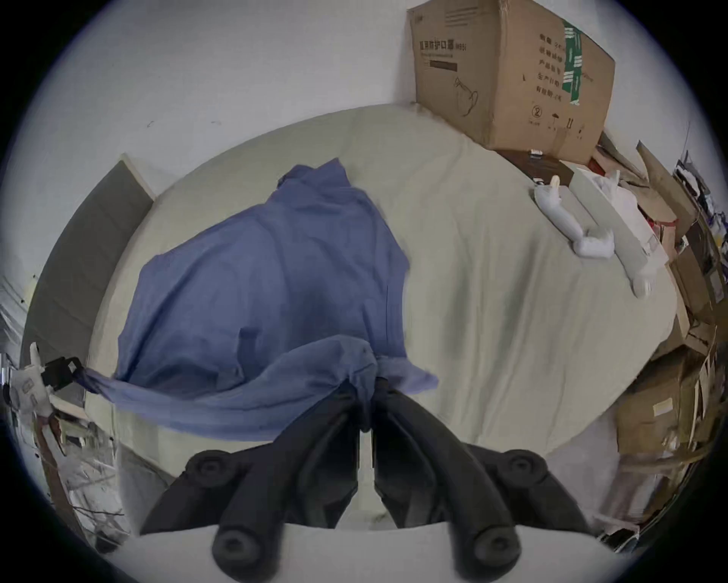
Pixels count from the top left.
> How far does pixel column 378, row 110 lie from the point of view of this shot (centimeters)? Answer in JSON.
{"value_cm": 65.7}
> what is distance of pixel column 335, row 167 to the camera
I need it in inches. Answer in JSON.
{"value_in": 14.7}
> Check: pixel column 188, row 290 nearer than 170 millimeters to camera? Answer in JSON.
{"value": false}
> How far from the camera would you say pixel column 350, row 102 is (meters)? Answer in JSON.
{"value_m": 0.706}
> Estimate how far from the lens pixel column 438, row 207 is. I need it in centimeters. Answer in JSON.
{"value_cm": 31.9}
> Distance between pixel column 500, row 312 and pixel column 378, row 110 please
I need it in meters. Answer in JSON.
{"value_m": 0.869}
